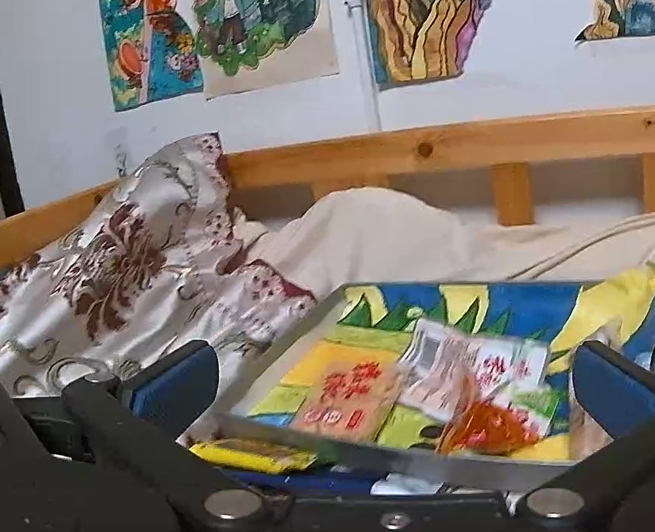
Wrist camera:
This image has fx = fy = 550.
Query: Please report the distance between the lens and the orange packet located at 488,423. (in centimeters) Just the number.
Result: 35.6
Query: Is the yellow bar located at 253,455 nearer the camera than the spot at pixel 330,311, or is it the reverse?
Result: yellow bar located at 253,455
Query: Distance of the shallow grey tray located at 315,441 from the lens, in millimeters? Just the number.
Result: 396
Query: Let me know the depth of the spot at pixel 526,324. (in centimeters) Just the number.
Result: 50.4
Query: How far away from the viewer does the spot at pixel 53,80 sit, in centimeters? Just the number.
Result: 106.7
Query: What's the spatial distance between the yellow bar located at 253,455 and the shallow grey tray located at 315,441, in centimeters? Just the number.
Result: 4.7
